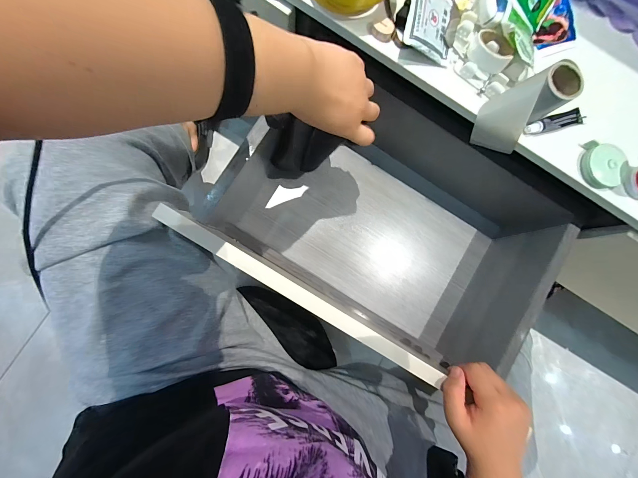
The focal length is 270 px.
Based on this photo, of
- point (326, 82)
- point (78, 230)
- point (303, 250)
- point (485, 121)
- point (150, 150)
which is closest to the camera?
point (326, 82)

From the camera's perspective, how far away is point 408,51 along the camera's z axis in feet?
1.024

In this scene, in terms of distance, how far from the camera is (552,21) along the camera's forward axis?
328 millimetres

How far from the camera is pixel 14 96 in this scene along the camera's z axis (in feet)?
0.345

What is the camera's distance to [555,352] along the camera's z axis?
78.9 cm

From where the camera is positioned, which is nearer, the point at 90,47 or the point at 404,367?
the point at 90,47

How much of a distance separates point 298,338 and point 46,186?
1.305 feet

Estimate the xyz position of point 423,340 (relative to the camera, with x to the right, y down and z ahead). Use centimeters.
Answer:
(19.2, 18.5, 49.8)

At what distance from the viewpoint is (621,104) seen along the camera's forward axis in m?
0.368

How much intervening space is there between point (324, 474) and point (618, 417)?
1.123 m

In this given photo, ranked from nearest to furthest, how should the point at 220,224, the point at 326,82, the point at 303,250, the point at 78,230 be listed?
1. the point at 326,82
2. the point at 78,230
3. the point at 220,224
4. the point at 303,250

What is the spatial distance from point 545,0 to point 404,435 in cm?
58.0

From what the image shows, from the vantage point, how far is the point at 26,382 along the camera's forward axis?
0.637 meters

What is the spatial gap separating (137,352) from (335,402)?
0.263m

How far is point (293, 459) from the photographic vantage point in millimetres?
162

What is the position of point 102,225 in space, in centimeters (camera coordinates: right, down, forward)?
(-22.5, -1.4, 28.2)

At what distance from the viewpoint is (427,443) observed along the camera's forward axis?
1.259 ft

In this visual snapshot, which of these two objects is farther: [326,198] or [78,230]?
[326,198]

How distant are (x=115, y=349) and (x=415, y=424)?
0.404 m

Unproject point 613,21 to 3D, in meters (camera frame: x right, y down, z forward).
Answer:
(0.373, -0.275, 0.345)

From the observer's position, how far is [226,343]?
0.358 m

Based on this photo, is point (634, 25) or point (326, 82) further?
point (634, 25)

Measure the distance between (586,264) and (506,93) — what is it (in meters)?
0.370
